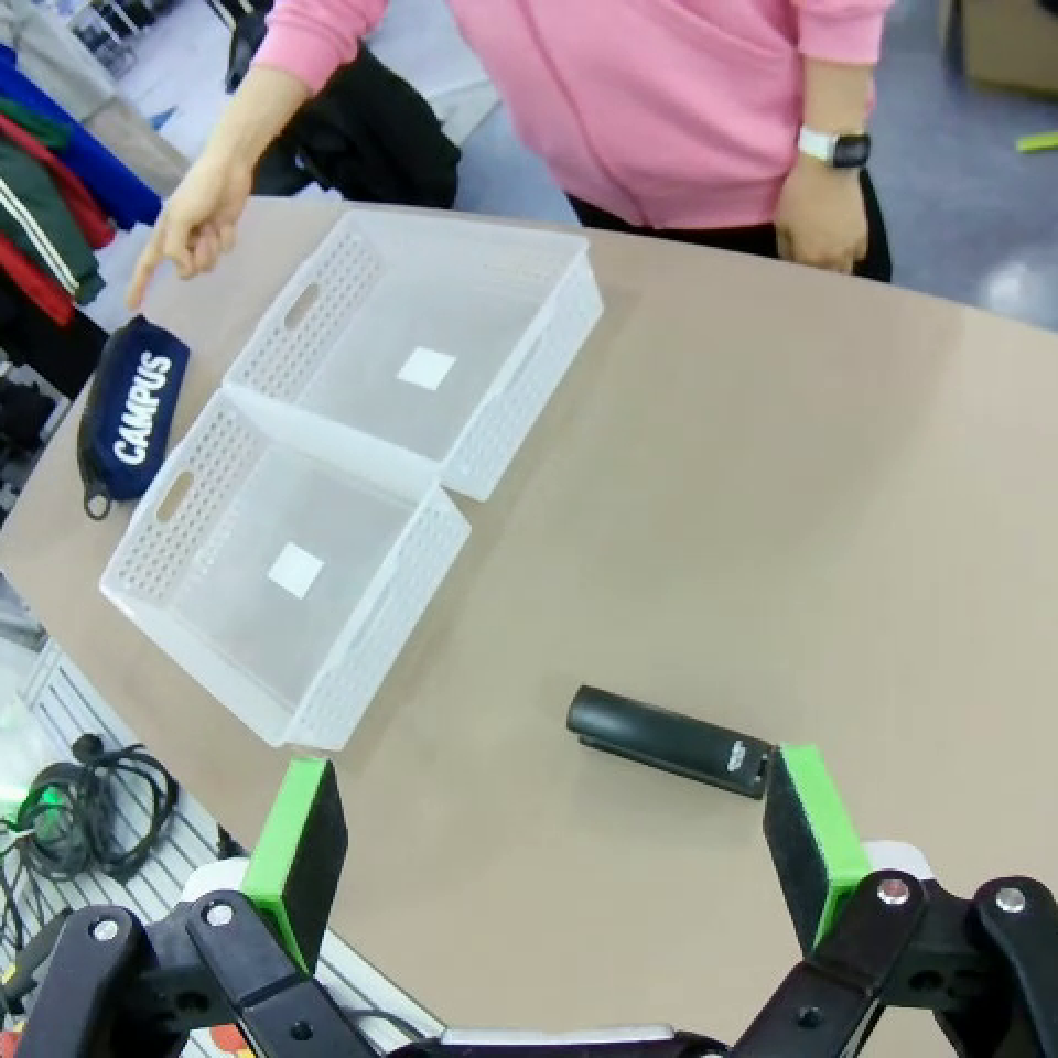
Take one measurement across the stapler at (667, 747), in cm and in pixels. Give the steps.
True size ≈ 3.1 cm
Opposite edges: (661, 768), (677, 715)
Apparent size = √((677 - 661)² + (768 - 715)²) = 55 px
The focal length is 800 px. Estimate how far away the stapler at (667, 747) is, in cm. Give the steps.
Depth = focal length · true size / apparent size = 800 · 3.1 / 55 = 45.1 cm
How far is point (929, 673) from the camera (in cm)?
42.3
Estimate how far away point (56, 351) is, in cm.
173.1
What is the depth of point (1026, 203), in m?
1.52
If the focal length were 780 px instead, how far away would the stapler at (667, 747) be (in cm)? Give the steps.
Depth = focal length · true size / apparent size = 780 · 3.1 / 55 = 44.0 cm
